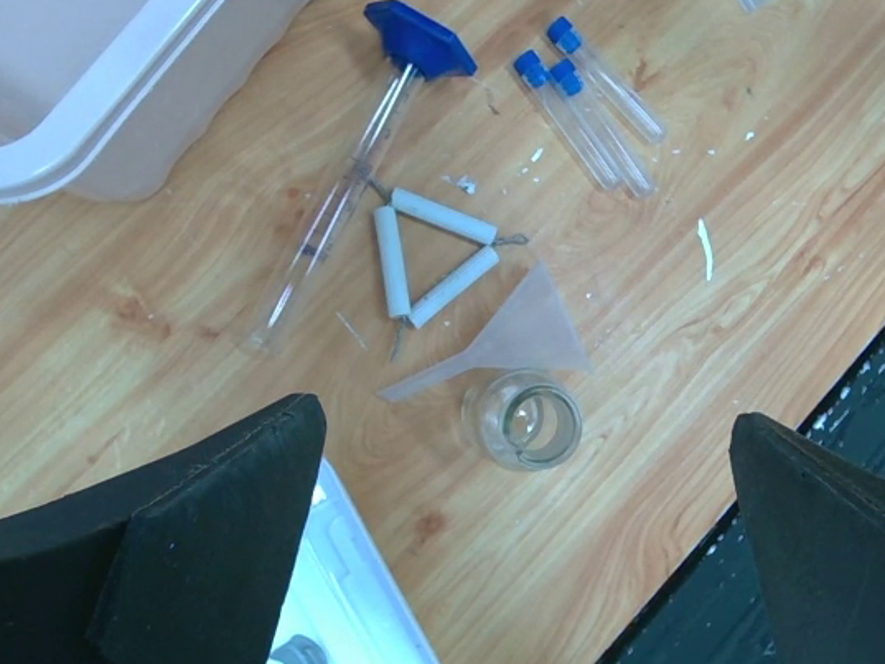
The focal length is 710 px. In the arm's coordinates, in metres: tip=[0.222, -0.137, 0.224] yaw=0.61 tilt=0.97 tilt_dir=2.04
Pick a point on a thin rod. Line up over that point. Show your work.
Thin rod: at (345, 205)
Where the gripper would land: (440, 398)
Error right in the picture ≈ -0.050 m
Error up in the picture ≈ 0.095 m
Picture right, in the arm's axes = (cos(yaw), sin(yaw)) = (cos(0.61), sin(0.61)) = (0.820, 0.573)
Picture up, in the arm's axes = (-sin(yaw), cos(yaw)) = (-0.573, 0.820)
Move = error right · picture right + error up · picture up = -0.050 · (0.820, 0.573) + 0.095 · (-0.573, 0.820) = (-0.095, 0.049) m
Target = tip + move = (0.222, -0.137) + (-0.095, 0.049) = (0.127, -0.088) m
Length of the move = √((-0.095)² + 0.049²) = 0.107 m
Lined up before moving (within 0.02 m)? 0.107 ≥ 0.02, so no
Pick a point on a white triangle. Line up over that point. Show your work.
White triangle: at (434, 256)
Where the gripper would land: (440, 398)
Error right in the picture ≈ -0.006 m
Error up in the picture ≈ 0.072 m
Picture right, in the arm's axes = (cos(yaw), sin(yaw)) = (cos(0.61), sin(0.61)) = (0.820, 0.573)
Picture up, in the arm's axes = (-sin(yaw), cos(yaw)) = (-0.573, 0.820)
Move = error right · picture right + error up · picture up = -0.006 · (0.820, 0.573) + 0.072 · (-0.573, 0.820) = (-0.046, 0.056) m
Target = tip + move = (0.222, -0.137) + (-0.046, 0.056) = (0.176, -0.081) m
Length of the move = √((-0.046)² + 0.056²) = 0.072 m
Lined up before moving (within 0.02 m)? 0.072 ≥ 0.02, so no
